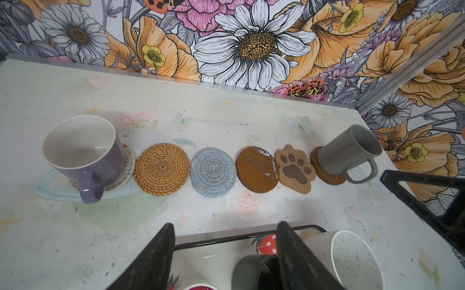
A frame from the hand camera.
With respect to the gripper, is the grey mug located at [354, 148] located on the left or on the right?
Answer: Right
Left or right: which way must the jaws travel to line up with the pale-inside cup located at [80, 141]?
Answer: Left
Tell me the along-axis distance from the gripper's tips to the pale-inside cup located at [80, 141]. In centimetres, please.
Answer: 19.1 centimetres
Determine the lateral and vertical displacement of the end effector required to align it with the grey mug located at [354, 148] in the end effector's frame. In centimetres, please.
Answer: Right 28.9 centimetres / down 9.2 centimetres
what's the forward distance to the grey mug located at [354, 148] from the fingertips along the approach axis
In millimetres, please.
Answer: 252 millimetres
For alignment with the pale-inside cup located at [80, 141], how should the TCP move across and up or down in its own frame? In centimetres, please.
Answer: Left 24.8 centimetres / down 4.0 centimetres
